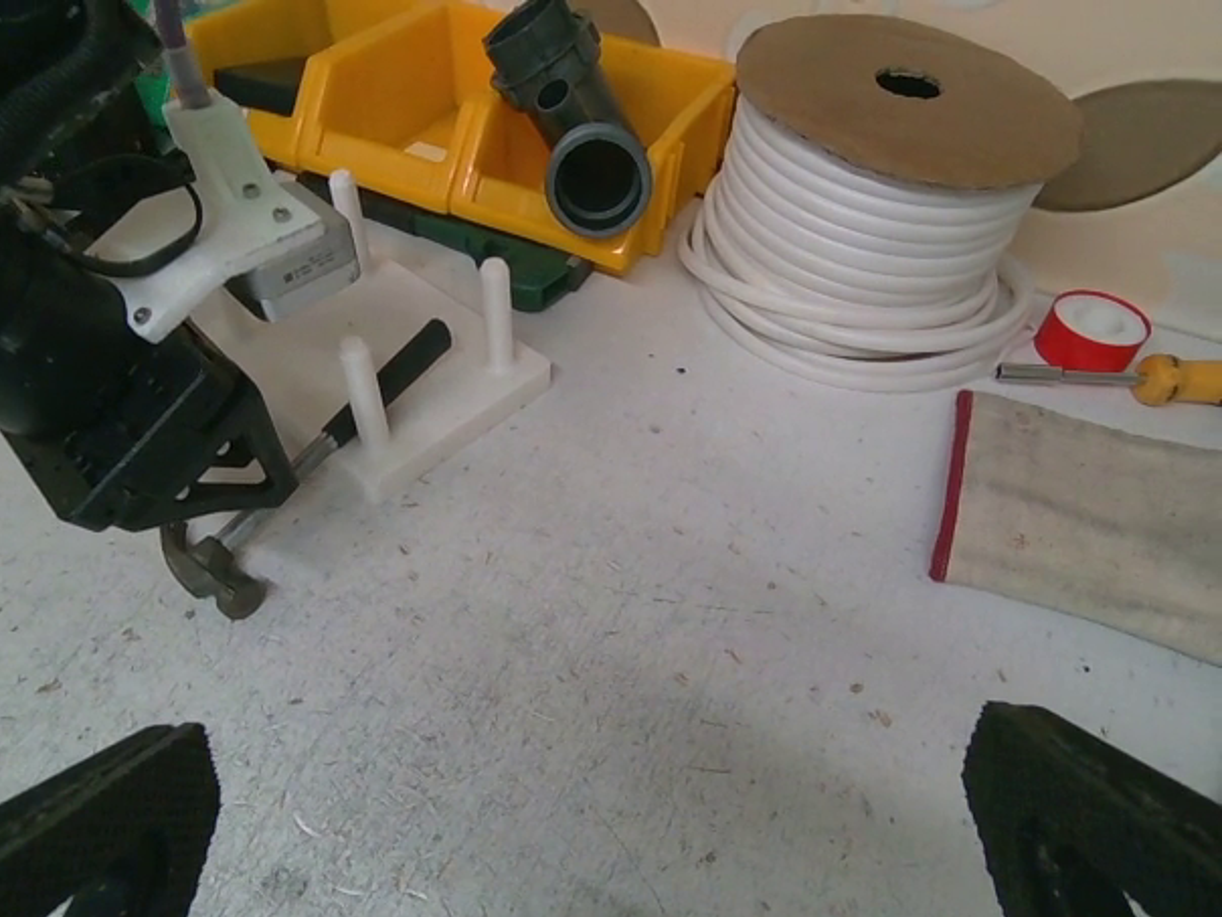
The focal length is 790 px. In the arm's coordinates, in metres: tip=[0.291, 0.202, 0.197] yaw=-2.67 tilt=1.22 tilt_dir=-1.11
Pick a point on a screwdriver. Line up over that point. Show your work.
Screwdriver: pixel (1166, 379)
Spot straight below the gripper: below the picture
Offset right in the picture ≈ 0.305 m
Offset up in the picture ≈ 0.272 m
Picture right, in the arm's axes = (cos(yaw), sin(yaw)) = (cos(-2.67), sin(-2.67)) = (-0.891, -0.454)
Picture up, in the arm's axes = (-sin(yaw), cos(yaw)) = (0.454, -0.891)
Move = offset right × picture right + offset up × picture up = 0.305 × (-0.891, -0.454) + 0.272 × (0.454, -0.891) = (-0.148, -0.381) m
Goal = tip + move = (0.291, 0.202) + (-0.148, -0.381) = (0.143, -0.179) m
Length of the move = √((-0.148)² + (-0.381)²) = 0.409 m
Lined up before the move (within 0.02 m)? 0.409 ≥ 0.02, so no
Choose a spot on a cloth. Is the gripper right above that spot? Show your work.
Cloth: pixel (1089, 521)
Spot straight below the gripper: below the picture
Offset right in the picture ≈ 0.228 m
Offset up in the picture ≈ 0.180 m
Picture right, in the arm's axes = (cos(yaw), sin(yaw)) = (cos(-2.67), sin(-2.67)) = (-0.891, -0.454)
Picture up, in the arm's axes = (-sin(yaw), cos(yaw)) = (0.454, -0.891)
Move = offset right × picture right + offset up × picture up = 0.228 × (-0.891, -0.454) + 0.180 × (0.454, -0.891) = (-0.121, -0.264) m
Goal = tip + move = (0.291, 0.202) + (-0.121, -0.264) = (0.170, -0.062) m
Length of the move = √((-0.121)² + (-0.264)²) = 0.290 m
Lined up (within 0.02 m)? 0.290 ≥ 0.02, so no
